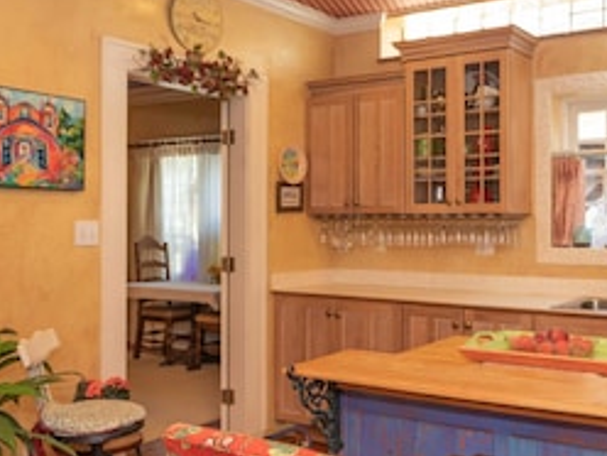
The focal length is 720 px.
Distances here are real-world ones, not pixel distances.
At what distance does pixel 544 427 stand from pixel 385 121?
297 cm

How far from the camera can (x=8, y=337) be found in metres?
3.19

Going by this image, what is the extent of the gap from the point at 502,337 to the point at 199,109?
18.7 ft

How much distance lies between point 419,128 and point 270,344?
161 centimetres

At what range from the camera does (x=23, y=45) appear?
3.29 metres

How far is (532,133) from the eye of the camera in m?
4.17

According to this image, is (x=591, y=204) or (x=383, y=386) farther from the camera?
(x=591, y=204)

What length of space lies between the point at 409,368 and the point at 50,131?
2059 mm

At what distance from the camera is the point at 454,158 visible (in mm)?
4232

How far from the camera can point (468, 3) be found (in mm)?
4464

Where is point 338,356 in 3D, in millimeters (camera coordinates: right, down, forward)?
(127, 412, 2338)

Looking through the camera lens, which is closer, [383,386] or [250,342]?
[383,386]

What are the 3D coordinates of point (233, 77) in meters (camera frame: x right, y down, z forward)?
(-0.36, -0.84, 4.12)

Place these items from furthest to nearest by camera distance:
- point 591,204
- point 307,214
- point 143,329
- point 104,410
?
point 143,329, point 307,214, point 591,204, point 104,410

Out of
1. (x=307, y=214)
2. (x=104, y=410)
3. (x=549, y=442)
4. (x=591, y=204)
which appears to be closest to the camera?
(x=549, y=442)

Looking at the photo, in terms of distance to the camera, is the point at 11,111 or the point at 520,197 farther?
the point at 520,197

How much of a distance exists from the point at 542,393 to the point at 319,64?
140 inches

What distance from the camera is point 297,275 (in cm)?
478

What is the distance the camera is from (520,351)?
216 centimetres

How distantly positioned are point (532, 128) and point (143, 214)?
15.6ft

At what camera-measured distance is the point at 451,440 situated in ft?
6.62

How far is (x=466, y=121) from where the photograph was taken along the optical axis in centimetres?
420

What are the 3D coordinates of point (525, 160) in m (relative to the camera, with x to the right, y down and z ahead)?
(1.33, -0.40, 4.14)
